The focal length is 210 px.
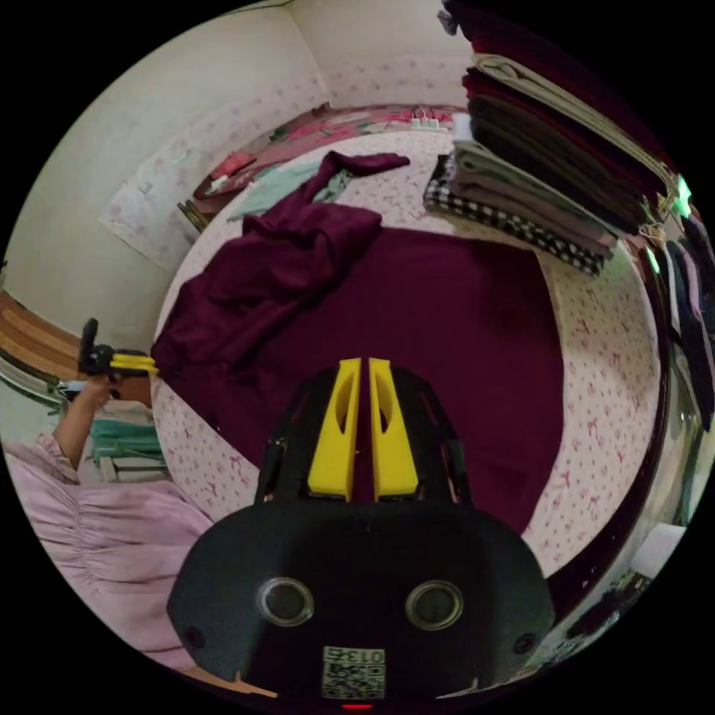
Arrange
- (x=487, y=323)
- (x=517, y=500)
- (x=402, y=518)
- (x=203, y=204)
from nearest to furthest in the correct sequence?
(x=402, y=518)
(x=517, y=500)
(x=487, y=323)
(x=203, y=204)

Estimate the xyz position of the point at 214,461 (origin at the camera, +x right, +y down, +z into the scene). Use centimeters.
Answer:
(-22.4, 15.2, 25.5)

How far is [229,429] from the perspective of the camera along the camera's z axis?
24.7 cm

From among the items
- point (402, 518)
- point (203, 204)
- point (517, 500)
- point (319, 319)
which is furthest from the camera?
point (203, 204)

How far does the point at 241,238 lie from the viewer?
0.377 m

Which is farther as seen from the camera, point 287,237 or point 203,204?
point 203,204

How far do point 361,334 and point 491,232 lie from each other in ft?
0.914

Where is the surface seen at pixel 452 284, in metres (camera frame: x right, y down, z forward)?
(0.121, -0.101, 0.244)

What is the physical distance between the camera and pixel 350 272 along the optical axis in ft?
0.930

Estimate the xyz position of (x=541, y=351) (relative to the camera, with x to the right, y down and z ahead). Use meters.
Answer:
(0.219, -0.013, 0.193)

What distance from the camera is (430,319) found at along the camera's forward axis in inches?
9.34

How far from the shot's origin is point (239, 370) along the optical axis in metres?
0.262

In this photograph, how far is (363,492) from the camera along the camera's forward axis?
0.185 meters

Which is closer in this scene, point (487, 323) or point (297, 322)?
point (487, 323)

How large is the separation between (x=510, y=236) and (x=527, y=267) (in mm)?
79

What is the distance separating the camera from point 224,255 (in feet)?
1.230

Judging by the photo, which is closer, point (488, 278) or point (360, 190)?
point (488, 278)

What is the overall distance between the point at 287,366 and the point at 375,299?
0.465ft

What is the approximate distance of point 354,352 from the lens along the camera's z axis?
0.801ft

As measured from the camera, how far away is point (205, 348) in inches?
11.69

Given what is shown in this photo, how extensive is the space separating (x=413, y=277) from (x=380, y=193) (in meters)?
0.245

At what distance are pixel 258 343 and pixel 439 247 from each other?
29.5cm

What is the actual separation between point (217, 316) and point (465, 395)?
403 millimetres
